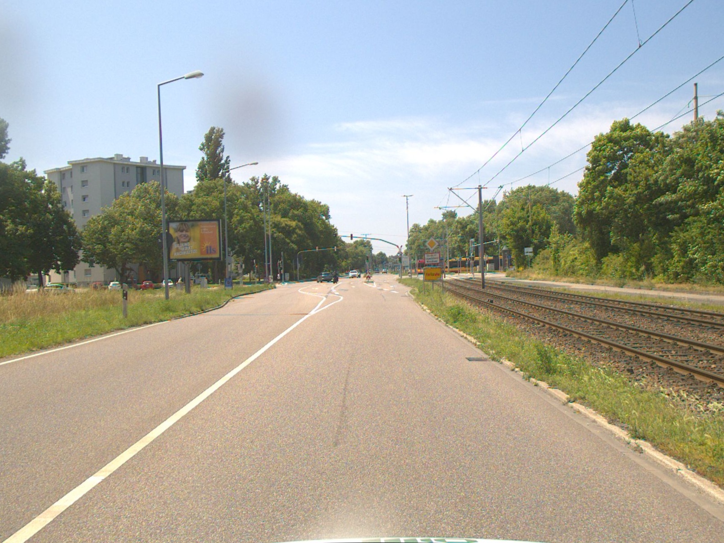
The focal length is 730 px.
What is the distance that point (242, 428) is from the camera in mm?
7321

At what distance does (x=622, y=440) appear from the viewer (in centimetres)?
675

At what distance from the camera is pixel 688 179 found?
143ft

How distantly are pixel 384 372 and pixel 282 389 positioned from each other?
7.18 feet

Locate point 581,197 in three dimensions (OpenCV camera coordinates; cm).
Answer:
(1647, -534, 5443)

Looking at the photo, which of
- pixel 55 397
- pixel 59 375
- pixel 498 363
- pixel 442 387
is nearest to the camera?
pixel 55 397

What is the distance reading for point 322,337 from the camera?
17264mm

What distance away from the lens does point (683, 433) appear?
6405 mm

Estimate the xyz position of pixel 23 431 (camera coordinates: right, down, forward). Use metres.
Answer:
(-3.31, 1.50, 7.26)

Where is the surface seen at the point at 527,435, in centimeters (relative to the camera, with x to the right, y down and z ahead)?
(159, 151, 699)

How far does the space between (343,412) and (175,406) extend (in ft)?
6.58

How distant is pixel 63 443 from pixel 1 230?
76644 mm

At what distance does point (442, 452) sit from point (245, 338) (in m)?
11.4

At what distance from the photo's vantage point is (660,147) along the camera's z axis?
146 ft

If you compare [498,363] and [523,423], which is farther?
[498,363]

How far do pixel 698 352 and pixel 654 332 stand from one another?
8.79 feet

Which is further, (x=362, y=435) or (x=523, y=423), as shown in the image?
(x=523, y=423)

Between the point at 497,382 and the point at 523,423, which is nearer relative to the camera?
the point at 523,423

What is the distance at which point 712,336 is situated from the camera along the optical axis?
593 inches

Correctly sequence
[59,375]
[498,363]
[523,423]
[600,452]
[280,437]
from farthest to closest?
[498,363] → [59,375] → [523,423] → [280,437] → [600,452]

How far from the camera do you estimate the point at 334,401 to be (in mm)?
8942

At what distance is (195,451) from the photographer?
634cm

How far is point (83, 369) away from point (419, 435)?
7218 mm
